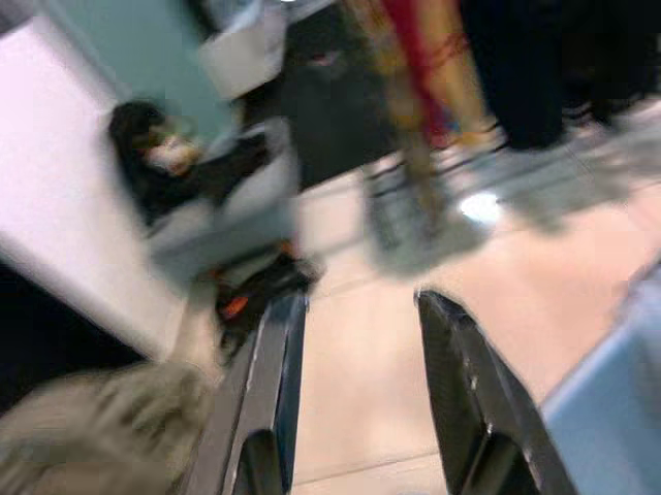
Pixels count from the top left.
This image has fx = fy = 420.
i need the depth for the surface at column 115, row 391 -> ~89.7cm
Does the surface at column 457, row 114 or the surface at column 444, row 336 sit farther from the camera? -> The surface at column 457, row 114
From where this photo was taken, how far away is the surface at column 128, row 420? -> ~87.1cm
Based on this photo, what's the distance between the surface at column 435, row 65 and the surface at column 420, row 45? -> ~5.9cm
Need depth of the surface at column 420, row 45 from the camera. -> ~93.3cm
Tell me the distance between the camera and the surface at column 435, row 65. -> ~96.4cm
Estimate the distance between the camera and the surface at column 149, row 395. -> ~89.5cm
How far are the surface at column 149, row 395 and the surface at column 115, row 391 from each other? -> ~7.5cm
